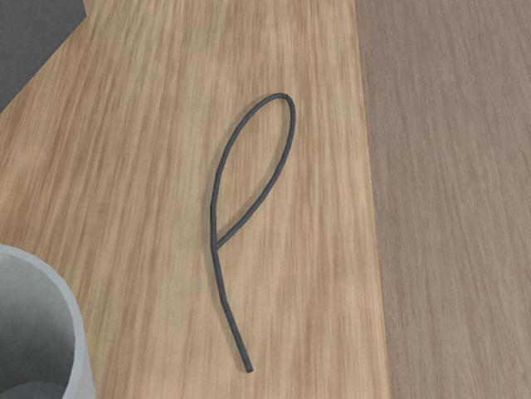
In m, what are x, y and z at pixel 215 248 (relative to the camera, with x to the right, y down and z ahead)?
(-0.027, 0.027, 0.345)

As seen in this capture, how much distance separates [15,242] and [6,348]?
0.087 m

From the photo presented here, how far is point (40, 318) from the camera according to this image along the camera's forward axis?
0.838ft

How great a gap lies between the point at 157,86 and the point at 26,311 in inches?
8.13

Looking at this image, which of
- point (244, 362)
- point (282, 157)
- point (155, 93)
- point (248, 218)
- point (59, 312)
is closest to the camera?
point (59, 312)

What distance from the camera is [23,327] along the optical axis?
0.870ft

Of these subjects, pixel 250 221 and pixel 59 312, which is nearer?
pixel 59 312

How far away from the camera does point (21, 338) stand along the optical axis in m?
0.272

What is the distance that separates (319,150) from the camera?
39.2 centimetres

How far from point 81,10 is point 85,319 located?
0.779 ft

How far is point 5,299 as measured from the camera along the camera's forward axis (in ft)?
0.821

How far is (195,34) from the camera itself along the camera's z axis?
17.76 inches

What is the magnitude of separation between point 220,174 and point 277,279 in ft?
0.249

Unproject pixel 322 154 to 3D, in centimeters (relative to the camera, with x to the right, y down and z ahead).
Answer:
(3.5, -2.8, 39.0)

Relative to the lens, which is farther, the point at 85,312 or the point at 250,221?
the point at 250,221

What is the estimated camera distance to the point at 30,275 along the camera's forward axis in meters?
0.232

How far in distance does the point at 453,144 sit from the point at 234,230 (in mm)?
1112

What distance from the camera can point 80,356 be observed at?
20.5 centimetres

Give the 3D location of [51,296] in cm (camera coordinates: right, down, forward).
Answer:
(-7.9, 3.6, 23.3)

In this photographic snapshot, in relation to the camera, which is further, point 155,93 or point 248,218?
point 155,93

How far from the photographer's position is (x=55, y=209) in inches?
14.26

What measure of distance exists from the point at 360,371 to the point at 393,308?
0.860 m

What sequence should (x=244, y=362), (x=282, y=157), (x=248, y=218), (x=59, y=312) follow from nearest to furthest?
1. (x=59, y=312)
2. (x=244, y=362)
3. (x=248, y=218)
4. (x=282, y=157)
